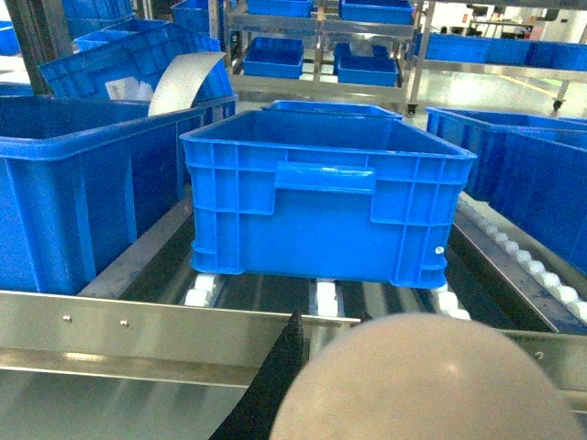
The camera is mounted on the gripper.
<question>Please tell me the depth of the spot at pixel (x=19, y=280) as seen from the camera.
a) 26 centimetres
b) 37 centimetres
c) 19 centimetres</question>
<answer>b) 37 centimetres</answer>
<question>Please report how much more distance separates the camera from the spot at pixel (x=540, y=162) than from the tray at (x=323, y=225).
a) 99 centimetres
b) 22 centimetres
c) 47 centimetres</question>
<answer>b) 22 centimetres</answer>
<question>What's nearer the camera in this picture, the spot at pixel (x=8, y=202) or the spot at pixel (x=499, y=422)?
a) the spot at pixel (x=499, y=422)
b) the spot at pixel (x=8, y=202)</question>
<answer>a) the spot at pixel (x=499, y=422)</answer>
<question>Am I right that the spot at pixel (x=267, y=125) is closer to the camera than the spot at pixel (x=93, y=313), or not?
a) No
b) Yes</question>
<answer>a) No</answer>
